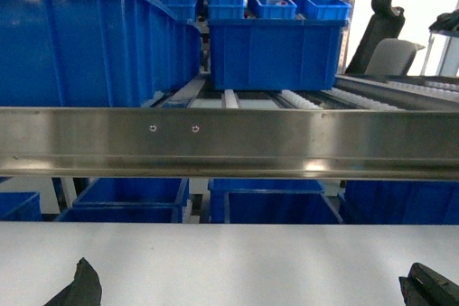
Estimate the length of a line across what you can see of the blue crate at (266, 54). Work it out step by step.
Actual size ≈ 32.0 cm
Edges: (210, 54), (339, 54)
Apparent size = 339 − 210 = 129 px
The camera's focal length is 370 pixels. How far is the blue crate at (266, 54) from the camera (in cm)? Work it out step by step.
Depth = focal length × actual size / apparent size = 370 × 32.0 / 129 = 91.8 cm
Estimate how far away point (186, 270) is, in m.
0.498
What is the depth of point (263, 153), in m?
0.532
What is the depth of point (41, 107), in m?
0.487
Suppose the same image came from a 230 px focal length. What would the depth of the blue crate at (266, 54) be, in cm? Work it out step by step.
Depth = focal length × actual size / apparent size = 230 × 32.0 / 129 = 57.1 cm
